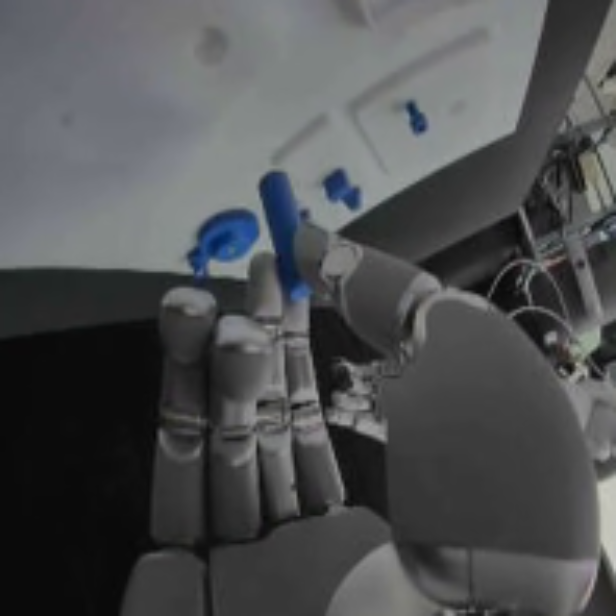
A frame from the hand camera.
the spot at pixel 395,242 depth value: 504 mm.
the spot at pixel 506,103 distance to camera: 195 mm.
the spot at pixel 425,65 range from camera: 151 mm.
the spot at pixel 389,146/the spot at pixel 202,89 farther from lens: The spot at pixel 389,146.
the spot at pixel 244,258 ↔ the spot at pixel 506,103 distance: 321 mm.
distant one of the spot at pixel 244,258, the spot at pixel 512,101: The spot at pixel 244,258.
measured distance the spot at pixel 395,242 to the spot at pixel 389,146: 292 mm.
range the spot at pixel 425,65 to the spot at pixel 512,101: 127 mm.
